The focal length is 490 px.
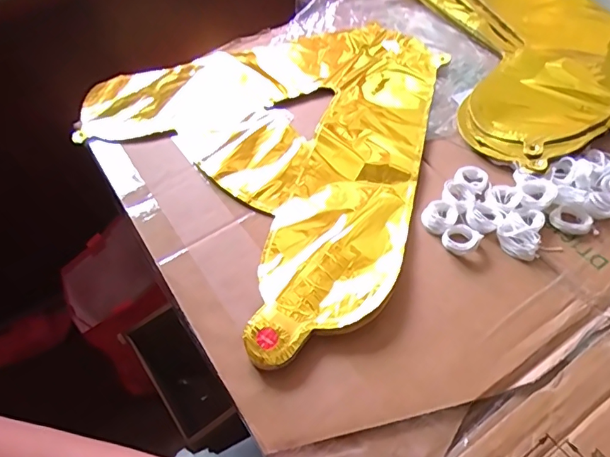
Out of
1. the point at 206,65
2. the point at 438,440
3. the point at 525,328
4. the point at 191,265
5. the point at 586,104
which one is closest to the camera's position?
the point at 438,440

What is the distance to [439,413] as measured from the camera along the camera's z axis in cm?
32.5

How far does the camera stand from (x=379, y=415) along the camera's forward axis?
1.069 ft

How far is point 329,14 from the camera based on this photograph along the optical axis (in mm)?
643

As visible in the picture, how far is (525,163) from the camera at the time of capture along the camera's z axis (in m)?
0.439

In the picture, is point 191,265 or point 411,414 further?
point 191,265

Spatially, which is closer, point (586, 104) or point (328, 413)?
point (328, 413)

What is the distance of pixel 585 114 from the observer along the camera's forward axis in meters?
0.467

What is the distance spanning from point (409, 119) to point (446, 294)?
202 mm

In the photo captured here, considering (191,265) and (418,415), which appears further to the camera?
(191,265)

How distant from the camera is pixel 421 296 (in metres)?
0.374

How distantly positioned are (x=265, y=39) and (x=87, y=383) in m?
0.899

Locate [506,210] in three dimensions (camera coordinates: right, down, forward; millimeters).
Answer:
(167, -15, 410)

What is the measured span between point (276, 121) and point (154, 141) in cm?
13.0

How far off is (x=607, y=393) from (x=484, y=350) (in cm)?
7.8

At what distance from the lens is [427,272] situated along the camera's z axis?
0.385m

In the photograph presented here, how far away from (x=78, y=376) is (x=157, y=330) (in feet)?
0.705

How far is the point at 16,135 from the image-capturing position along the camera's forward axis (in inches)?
20.14

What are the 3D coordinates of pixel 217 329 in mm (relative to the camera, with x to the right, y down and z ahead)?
(-67, 77, 374)

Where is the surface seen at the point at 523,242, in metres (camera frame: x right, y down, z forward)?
(0.172, 0.011, 0.388)

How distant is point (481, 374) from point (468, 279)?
7.5cm

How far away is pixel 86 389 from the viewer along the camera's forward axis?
113.7cm

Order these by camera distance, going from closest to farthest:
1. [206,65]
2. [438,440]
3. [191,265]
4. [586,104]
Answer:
[438,440], [191,265], [586,104], [206,65]
